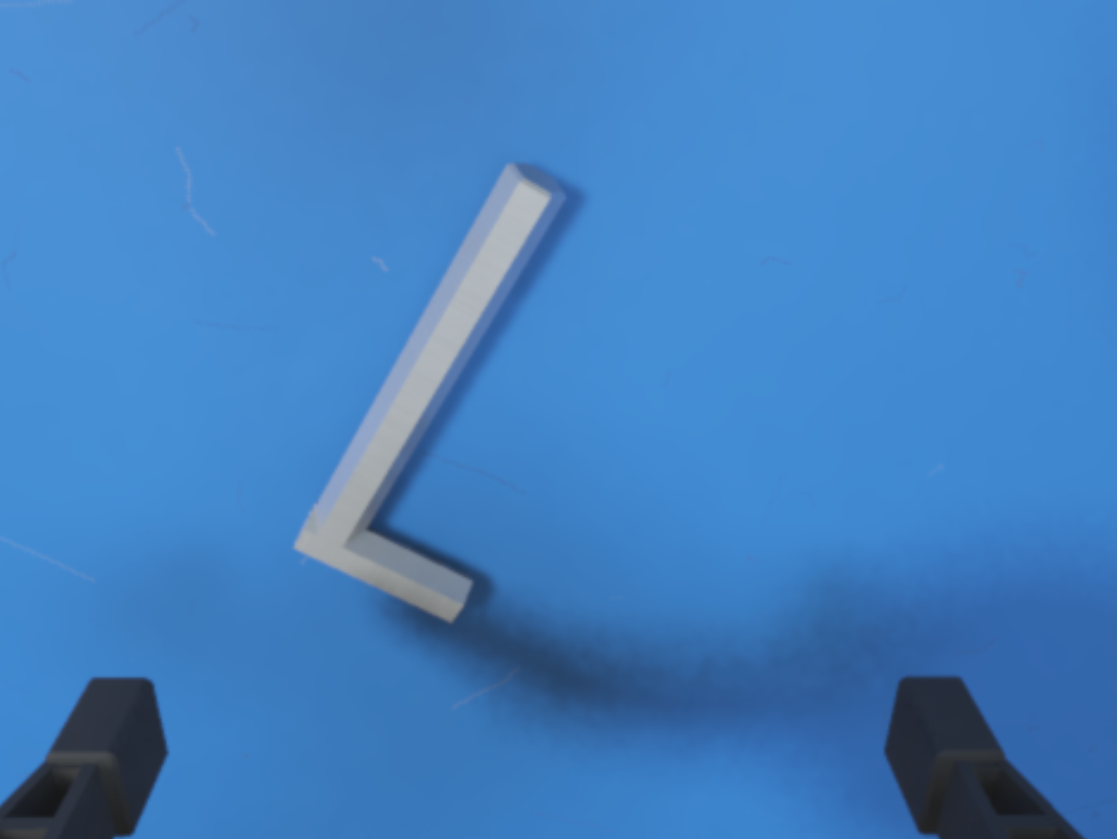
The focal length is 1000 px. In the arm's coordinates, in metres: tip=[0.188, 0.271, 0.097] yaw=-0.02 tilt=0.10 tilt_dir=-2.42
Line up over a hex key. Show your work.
Hex key: pixel (421, 398)
Going straight down, the gripper lands at: (545, 525)
Offset right in the picture ≈ -0.019 m
Offset up in the picture ≈ 0.029 m
Picture right, in the arm's axes = (cos(yaw), sin(yaw)) = (cos(-0.02), sin(-0.02)) = (1.000, -0.020)
Picture up, in the arm's axes = (-sin(yaw), cos(yaw)) = (0.020, 1.000)
Move = offset right × picture right + offset up × picture up = -0.019 × (1.000, -0.020) + 0.029 × (0.020, 1.000) = (-0.018, 0.029) m
Target = tip + move = (0.188, 0.271) + (-0.018, 0.029) = (0.170, 0.300) m
Length of the move = √((-0.018)² + 0.029²) = 0.034 m
Lined up already (within 0.02 m)? 0.034 ≥ 0.02, so no
